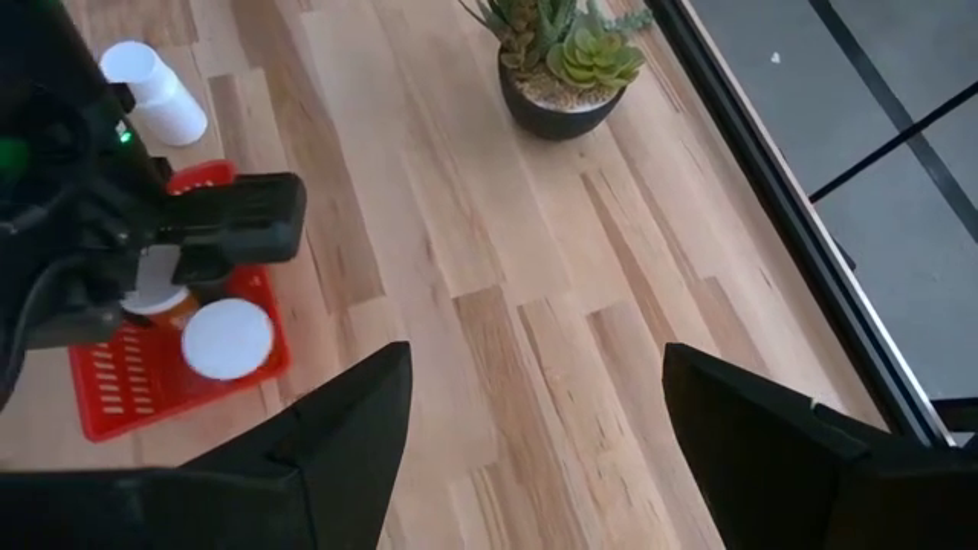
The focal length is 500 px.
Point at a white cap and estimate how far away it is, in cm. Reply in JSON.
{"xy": [228, 336], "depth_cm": 28.1}
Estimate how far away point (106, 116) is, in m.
0.211
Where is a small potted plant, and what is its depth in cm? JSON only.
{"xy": [560, 58], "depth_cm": 36.0}
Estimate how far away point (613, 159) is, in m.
0.421
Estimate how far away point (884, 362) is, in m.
0.371
